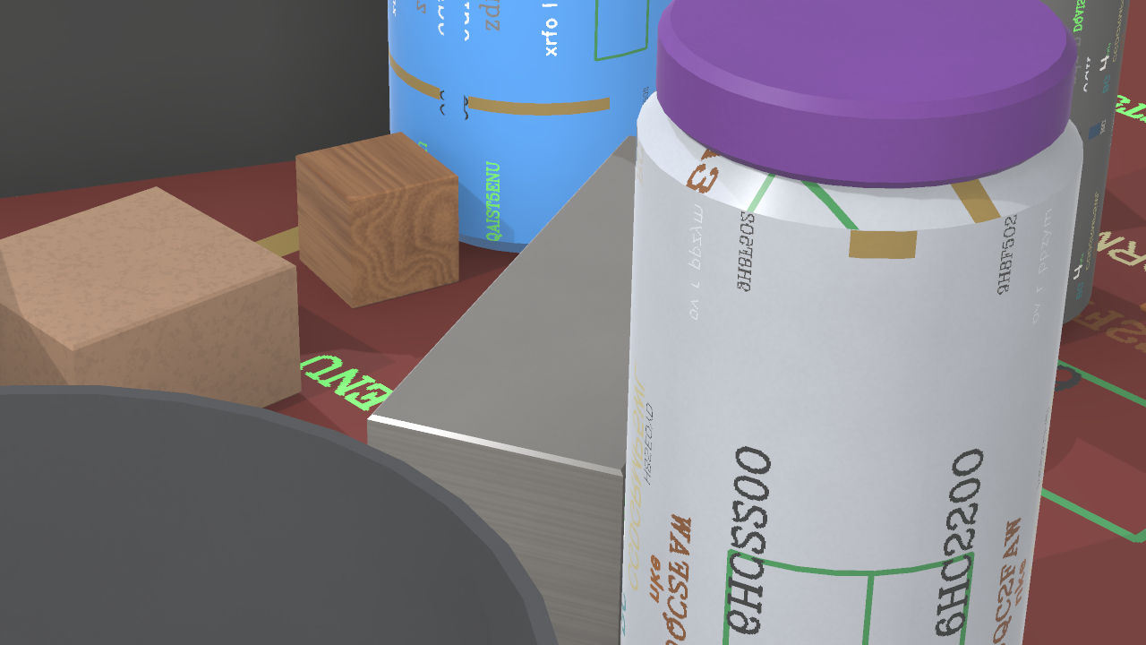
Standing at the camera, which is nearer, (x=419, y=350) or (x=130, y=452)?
(x=130, y=452)

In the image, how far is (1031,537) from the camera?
1.487ft

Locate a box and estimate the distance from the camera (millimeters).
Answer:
(149, 305), 577 millimeters

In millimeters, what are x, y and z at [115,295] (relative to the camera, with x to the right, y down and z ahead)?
(-106, -6, 581)

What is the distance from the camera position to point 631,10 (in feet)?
2.134

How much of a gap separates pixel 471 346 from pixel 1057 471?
0.501ft

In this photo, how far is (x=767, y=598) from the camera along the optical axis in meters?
0.435

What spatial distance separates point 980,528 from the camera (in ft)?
1.422

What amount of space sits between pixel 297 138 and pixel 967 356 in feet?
1.158

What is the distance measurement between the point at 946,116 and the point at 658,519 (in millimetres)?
96

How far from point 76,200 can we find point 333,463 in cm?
31.4

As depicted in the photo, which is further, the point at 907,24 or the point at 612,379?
the point at 612,379

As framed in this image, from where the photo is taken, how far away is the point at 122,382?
57.2cm

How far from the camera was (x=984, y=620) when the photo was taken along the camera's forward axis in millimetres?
446

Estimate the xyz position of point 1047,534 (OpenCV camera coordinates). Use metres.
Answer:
(0.107, 0.048, 0.564)

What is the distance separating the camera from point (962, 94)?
0.396m

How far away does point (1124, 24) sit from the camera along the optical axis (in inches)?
24.06

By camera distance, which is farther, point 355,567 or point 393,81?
point 393,81
